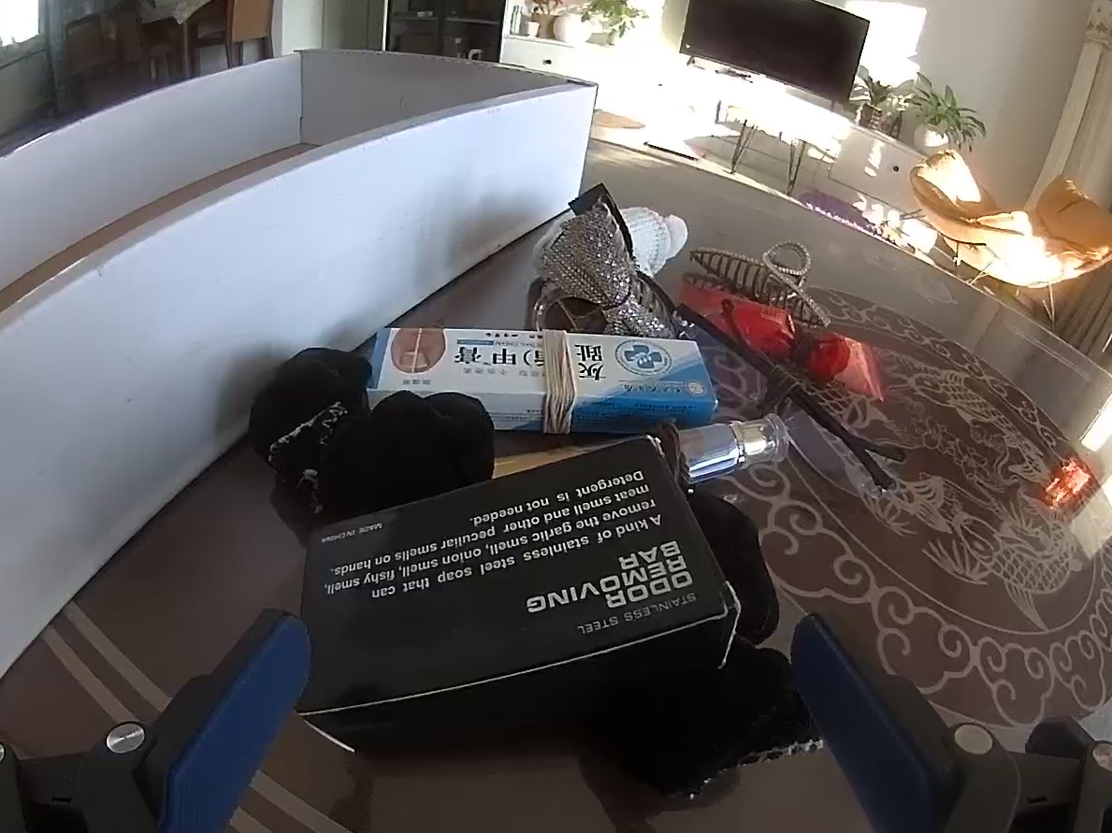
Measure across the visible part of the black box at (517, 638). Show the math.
True size ≈ 6.5 cm
Edges: (473, 485), (543, 725)
Apparent size = √((543 − 473)² + (725 − 485)²) = 250 px
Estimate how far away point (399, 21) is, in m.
2.739
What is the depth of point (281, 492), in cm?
20.2
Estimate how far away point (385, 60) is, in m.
0.386
